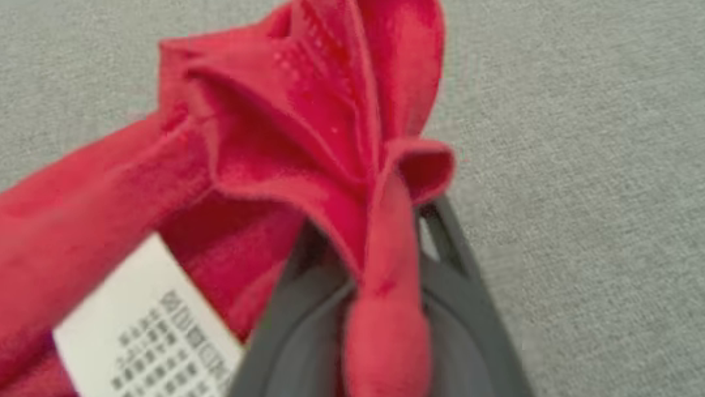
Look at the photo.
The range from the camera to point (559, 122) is 8.6 inches.
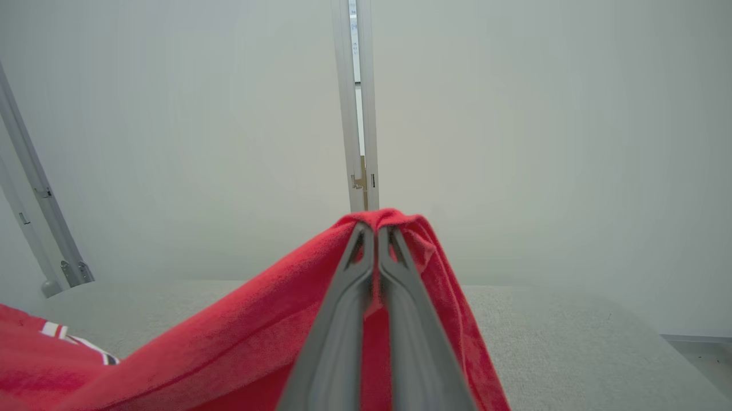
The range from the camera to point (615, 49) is 21.6 inches.
